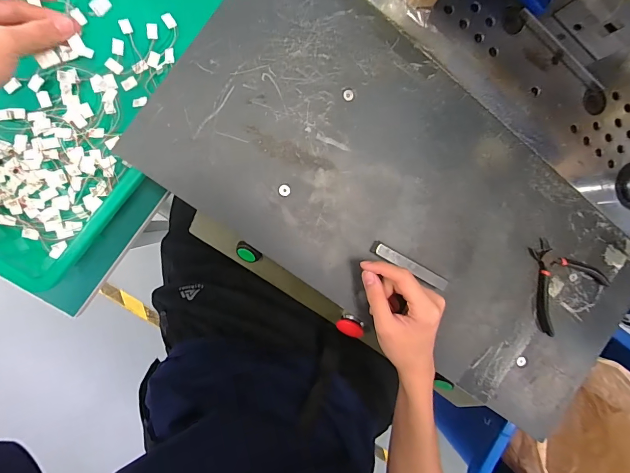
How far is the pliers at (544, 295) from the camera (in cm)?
44.6
